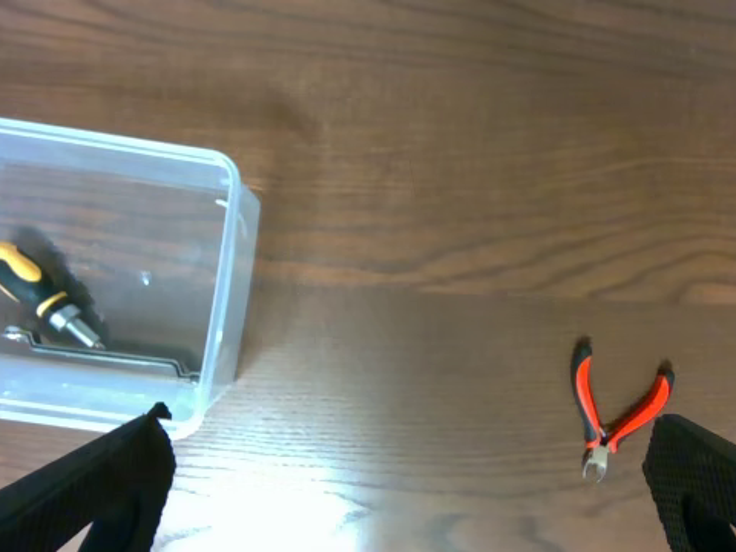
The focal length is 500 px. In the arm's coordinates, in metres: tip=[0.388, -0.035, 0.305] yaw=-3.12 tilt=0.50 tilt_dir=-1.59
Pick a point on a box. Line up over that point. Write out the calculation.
Box: at (128, 212)
Where the gripper would land: (397, 345)
Offset right in the picture: about -0.226 m
Offset up in the picture: about 0.110 m
Picture right, in the arm's axes = (cos(yaw), sin(yaw)) = (cos(-3.12), sin(-3.12)) = (-1.000, -0.022)
Picture up, in the arm's axes = (-sin(yaw), cos(yaw)) = (0.022, -1.000)
Move = offset right * picture right + offset up * picture up = -0.226 * (-1.000, -0.022) + 0.110 * (0.022, -1.000) = (0.228, -0.105) m
Target = tip + move = (0.388, -0.035) + (0.228, -0.105) = (0.616, -0.140) m
Length of the move = sqrt(0.228^2 + (-0.105)^2) = 0.251 m
Lined up to begin with (within 0.02 m)? 0.251 >= 0.02, so no
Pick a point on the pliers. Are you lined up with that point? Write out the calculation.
Pliers: at (604, 439)
Where the gripper would land: (397, 345)
Offset right in the picture: about 0.169 m
Offset up in the picture: about -0.077 m
Picture right, in the arm's axes = (cos(yaw), sin(yaw)) = (cos(-3.12), sin(-3.12)) = (-1.000, -0.022)
Picture up, in the arm's axes = (-sin(yaw), cos(yaw)) = (0.022, -1.000)
Move = offset right * picture right + offset up * picture up = 0.169 * (-1.000, -0.022) + (-0.077) * (0.022, -1.000) = (-0.171, 0.073) m
Target = tip + move = (0.388, -0.035) + (-0.171, 0.073) = (0.217, 0.038) m
Length of the move = sqrt((-0.171)^2 + 0.073^2) = 0.186 m
Lined up (within 0.02 m)? 0.186 >= 0.02, so no
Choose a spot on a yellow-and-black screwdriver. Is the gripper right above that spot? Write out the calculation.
Yellow-and-black screwdriver: at (16, 273)
Where the gripper would land: (397, 345)
Offset right in the picture: about -0.290 m
Offset up in the picture: about 0.055 m
Picture right, in the arm's axes = (cos(yaw), sin(yaw)) = (cos(-3.12), sin(-3.12)) = (-1.000, -0.022)
Picture up, in the arm's axes = (-sin(yaw), cos(yaw)) = (0.022, -1.000)
Move = offset right * picture right + offset up * picture up = -0.290 * (-1.000, -0.022) + 0.055 * (0.022, -1.000) = (0.291, -0.049) m
Target = tip + move = (0.388, -0.035) + (0.291, -0.049) = (0.679, -0.084) m
Length of the move = sqrt(0.291^2 + (-0.049)^2) = 0.295 m
Lined up (within 0.02 m)? 0.295 >= 0.02, so no
